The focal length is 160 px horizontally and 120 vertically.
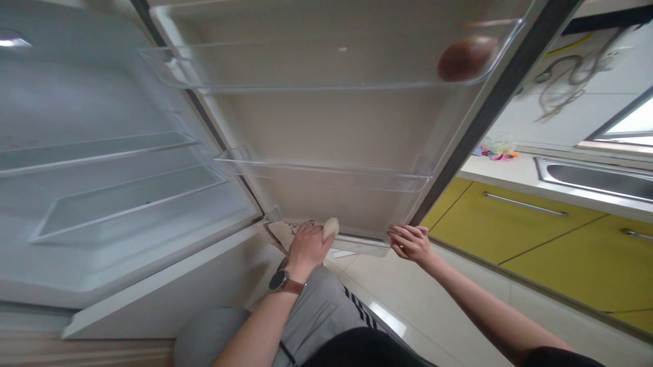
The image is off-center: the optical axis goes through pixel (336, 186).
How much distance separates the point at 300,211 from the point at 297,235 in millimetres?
129

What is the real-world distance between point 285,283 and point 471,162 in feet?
3.561

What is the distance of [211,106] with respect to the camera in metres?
0.273

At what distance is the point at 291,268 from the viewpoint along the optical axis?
33.3cm

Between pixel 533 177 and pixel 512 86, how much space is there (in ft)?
2.733

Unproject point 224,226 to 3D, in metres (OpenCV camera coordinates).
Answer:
(-0.412, 0.197, 0.583)

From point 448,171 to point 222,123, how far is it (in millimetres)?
437

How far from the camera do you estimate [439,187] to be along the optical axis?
1.048 ft

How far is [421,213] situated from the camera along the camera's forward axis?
38.6 cm

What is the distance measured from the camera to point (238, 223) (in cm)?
60.4

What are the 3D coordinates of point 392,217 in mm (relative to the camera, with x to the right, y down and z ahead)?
(153, 113, 436)

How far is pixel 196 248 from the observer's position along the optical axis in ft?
1.715

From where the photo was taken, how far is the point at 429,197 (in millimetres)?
344

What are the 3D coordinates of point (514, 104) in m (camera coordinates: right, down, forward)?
(0.912, -0.555, 0.810)

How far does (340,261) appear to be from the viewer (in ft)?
3.535

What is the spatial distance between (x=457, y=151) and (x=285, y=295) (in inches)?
17.66

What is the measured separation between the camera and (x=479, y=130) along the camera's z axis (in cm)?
23.0
